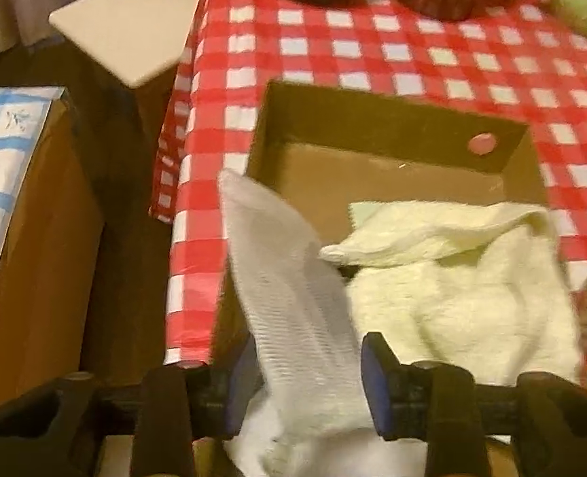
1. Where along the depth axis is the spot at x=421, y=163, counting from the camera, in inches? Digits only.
16.2
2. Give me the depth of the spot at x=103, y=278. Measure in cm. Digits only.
113.5
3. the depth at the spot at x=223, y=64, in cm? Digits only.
46.2
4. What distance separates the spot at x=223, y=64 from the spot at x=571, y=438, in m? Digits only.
0.457
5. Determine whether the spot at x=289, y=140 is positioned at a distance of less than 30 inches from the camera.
yes
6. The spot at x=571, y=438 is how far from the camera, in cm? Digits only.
6.5
